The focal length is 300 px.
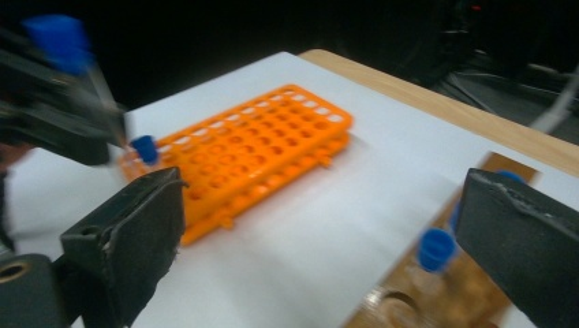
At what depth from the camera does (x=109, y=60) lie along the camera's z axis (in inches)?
36.68

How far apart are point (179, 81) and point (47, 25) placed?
1104 mm

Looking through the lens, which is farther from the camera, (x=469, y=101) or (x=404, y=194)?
(x=469, y=101)

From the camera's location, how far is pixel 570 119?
4.631 feet

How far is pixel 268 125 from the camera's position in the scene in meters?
0.356

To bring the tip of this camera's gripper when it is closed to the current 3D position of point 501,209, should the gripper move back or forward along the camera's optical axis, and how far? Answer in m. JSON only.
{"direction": "back", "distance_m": 0.040}

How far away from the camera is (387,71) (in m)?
1.558

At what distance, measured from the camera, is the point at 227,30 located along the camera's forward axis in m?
1.208

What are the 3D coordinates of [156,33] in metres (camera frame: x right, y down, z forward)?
(-0.449, -0.441, 1.000)

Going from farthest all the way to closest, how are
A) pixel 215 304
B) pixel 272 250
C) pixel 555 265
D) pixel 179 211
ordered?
pixel 272 250
pixel 215 304
pixel 179 211
pixel 555 265

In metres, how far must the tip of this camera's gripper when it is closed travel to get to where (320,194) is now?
0.222

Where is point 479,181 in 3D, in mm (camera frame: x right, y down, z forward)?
(50, 5, 78)

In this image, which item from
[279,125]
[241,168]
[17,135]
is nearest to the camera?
[17,135]

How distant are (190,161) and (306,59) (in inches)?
16.57

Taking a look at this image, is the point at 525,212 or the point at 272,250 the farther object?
the point at 272,250

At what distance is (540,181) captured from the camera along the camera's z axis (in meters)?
0.326

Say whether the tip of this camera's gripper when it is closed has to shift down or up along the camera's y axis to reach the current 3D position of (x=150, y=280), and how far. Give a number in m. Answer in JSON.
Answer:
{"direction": "down", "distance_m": 0.022}

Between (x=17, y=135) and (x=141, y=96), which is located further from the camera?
(x=141, y=96)

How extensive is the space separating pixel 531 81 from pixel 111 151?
85.78 inches

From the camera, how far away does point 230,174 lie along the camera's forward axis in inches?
11.51

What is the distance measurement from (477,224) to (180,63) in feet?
3.922

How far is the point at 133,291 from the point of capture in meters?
0.064

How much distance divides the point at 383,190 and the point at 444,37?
155.5 cm

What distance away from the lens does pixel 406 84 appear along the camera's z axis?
1.761 feet

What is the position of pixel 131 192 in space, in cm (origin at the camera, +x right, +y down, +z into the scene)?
(-3.8, 0.7, 7.1)

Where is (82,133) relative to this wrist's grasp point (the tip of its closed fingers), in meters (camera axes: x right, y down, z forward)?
(-0.111, -0.022, 0.034)

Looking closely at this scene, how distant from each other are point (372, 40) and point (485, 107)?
27.34 inches
